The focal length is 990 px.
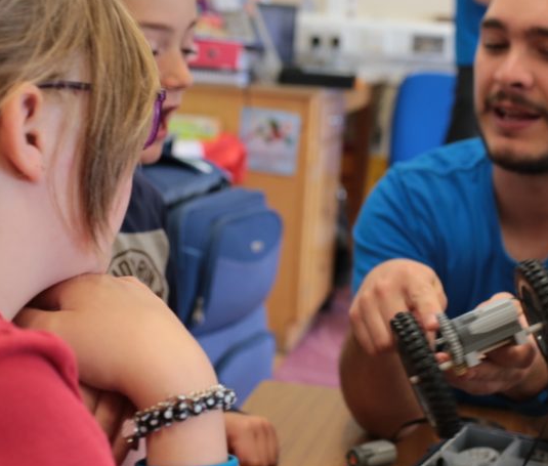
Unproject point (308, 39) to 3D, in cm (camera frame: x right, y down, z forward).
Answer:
(14, -80, 406)

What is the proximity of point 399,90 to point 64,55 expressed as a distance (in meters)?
3.14

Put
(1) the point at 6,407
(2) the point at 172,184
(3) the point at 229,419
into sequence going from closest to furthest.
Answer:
1. (1) the point at 6,407
2. (3) the point at 229,419
3. (2) the point at 172,184

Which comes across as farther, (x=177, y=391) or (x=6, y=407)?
(x=177, y=391)

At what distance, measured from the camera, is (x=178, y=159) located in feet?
6.94

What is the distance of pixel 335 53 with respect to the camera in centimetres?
406

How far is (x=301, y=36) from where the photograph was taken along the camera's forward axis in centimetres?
406

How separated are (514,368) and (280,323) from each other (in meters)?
2.32

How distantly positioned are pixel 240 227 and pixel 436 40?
7.38ft

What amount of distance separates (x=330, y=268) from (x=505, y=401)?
248cm

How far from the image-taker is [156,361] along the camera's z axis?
0.63 metres

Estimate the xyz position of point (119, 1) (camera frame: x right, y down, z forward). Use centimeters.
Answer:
(-10, -15, 65)

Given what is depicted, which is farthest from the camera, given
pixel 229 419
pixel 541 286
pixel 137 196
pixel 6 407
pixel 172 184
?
pixel 172 184

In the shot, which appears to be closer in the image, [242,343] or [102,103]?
[102,103]

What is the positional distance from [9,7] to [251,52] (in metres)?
2.64

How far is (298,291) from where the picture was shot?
3.16 meters

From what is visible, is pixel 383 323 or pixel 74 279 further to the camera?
pixel 383 323

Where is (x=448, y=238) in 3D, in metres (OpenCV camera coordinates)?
(0.24, 0.01, 1.38)

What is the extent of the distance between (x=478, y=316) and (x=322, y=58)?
3360mm

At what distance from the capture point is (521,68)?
140 cm

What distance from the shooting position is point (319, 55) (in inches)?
159

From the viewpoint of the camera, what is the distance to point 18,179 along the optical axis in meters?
0.57

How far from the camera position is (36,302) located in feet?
2.25
